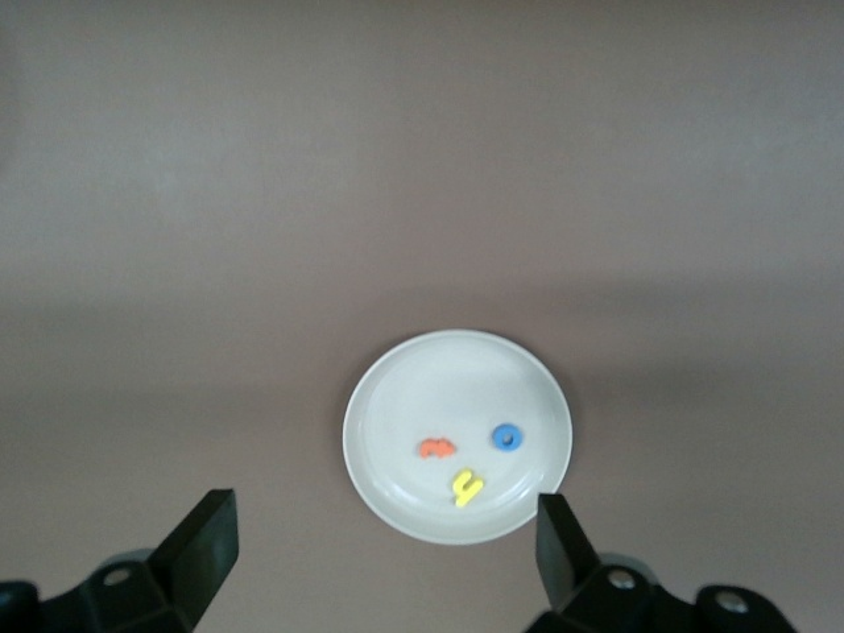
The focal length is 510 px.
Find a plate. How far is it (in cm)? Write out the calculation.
Position in the image: (458, 422)
Edge pixels: (343, 437), (571, 437)
Apparent size = 571 − 343 = 228 px
Real size ≈ 19.8 cm
Depth = focal length × real size / apparent size = 510 × 19.8 / 228 = 44.3 cm
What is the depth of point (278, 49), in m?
0.406
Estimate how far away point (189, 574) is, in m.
0.119
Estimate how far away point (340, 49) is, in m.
0.405
